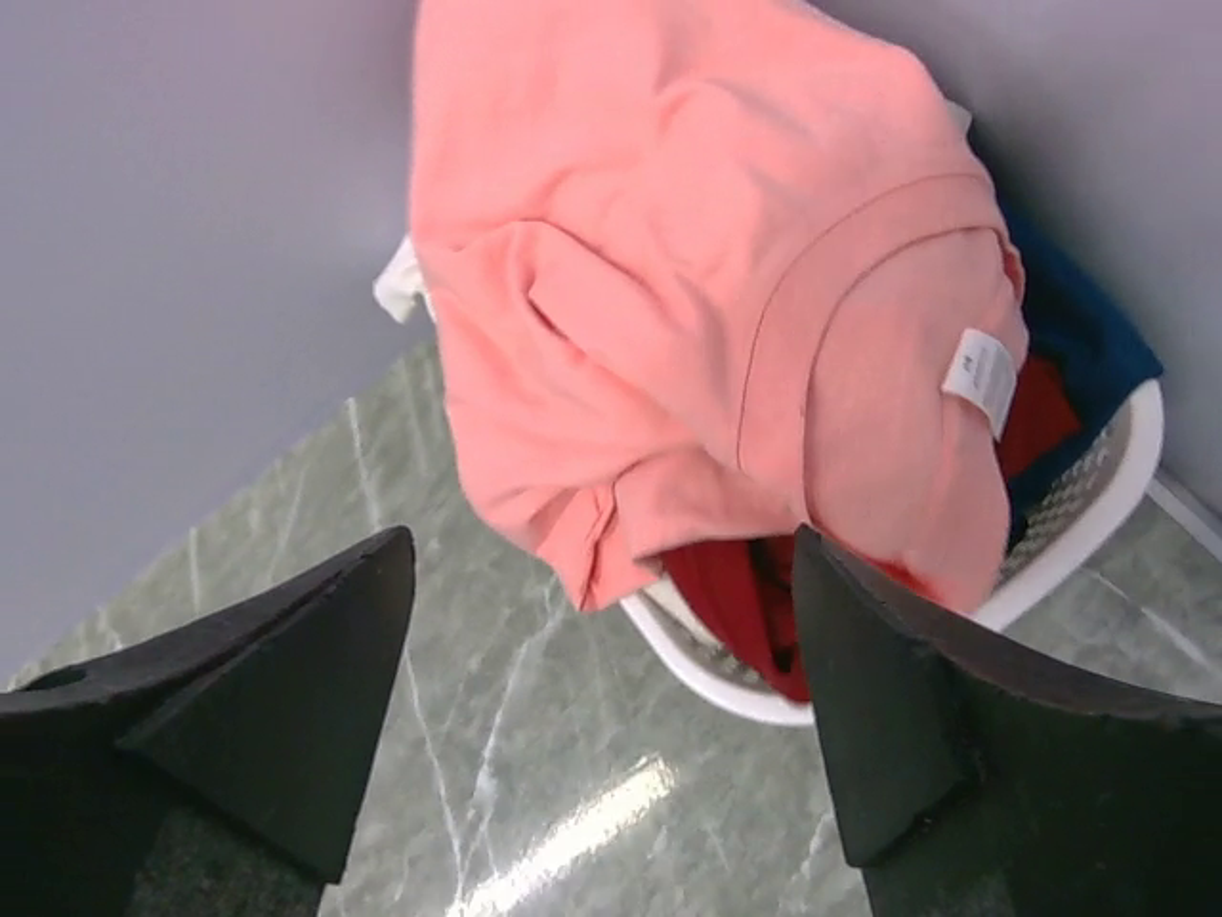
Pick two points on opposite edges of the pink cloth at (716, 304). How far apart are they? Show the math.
Real span ≈ 24.0 cm
Edge pixels: (434, 304), (1016, 304)
Span in the image = 1016 - 434 = 582 px
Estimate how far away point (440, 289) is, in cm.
33.5
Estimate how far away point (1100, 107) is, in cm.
27.1
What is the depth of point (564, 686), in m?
0.42
